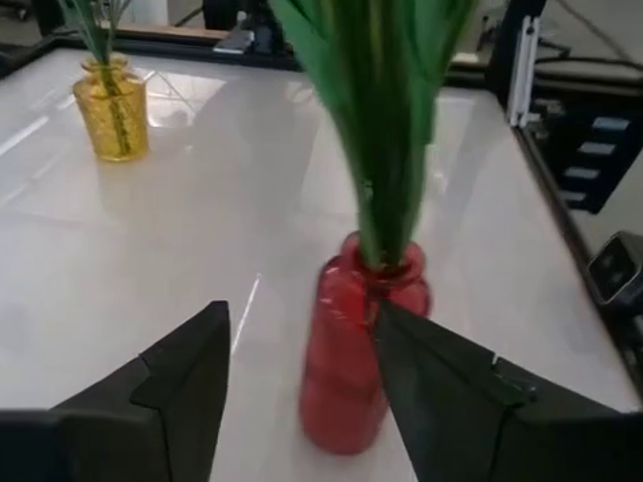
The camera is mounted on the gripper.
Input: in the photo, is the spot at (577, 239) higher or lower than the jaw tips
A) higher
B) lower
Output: A
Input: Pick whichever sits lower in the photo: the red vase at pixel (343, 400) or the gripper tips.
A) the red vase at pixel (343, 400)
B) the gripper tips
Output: A
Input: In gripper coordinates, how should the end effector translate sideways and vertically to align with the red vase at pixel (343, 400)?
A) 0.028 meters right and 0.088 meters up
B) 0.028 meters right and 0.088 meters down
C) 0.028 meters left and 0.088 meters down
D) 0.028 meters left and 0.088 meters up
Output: B
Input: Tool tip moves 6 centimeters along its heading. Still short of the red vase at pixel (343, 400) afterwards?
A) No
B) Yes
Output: B
